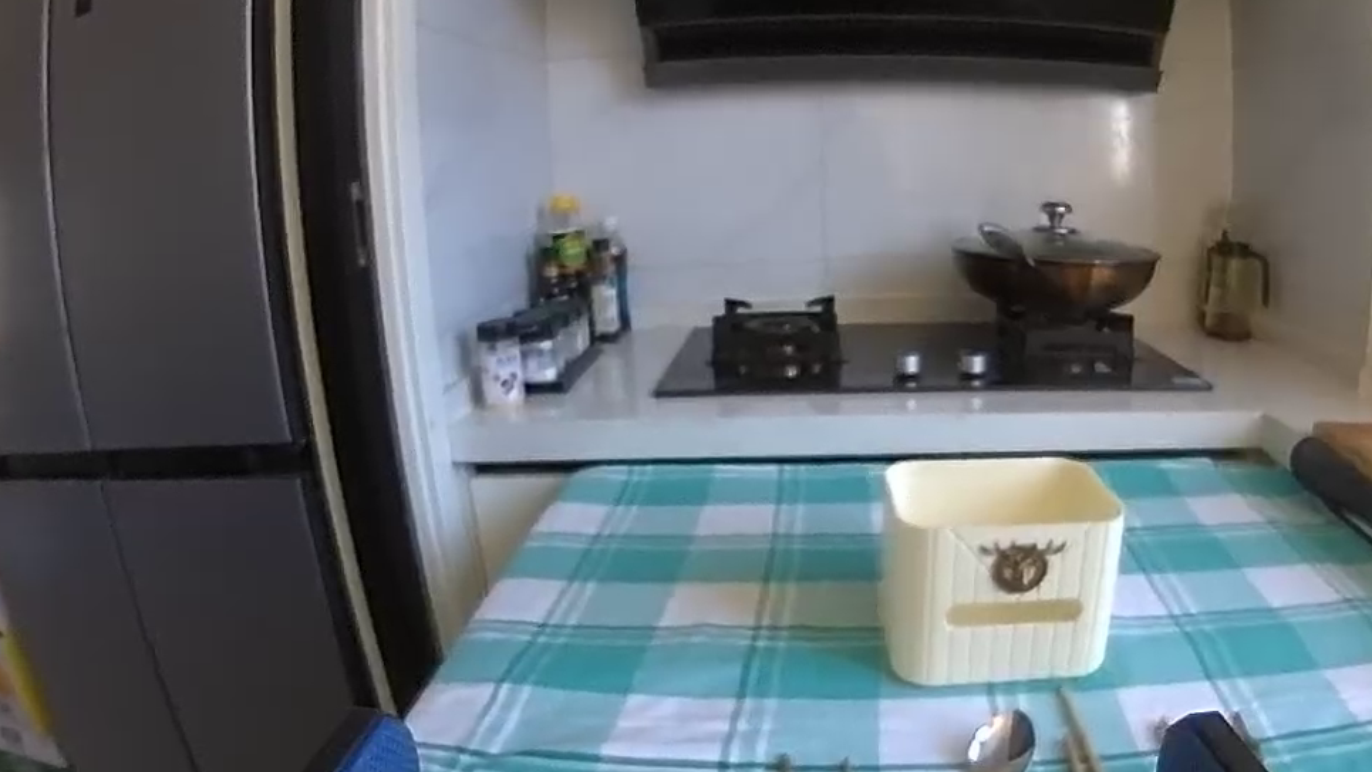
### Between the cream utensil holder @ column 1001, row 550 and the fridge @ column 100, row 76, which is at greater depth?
fridge

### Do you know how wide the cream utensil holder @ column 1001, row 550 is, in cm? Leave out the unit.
16.3

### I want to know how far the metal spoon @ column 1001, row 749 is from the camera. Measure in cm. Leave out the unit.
51.0

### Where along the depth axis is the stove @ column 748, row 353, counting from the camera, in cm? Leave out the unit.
124.0

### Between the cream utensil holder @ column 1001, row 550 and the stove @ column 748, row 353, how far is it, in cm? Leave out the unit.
73.4

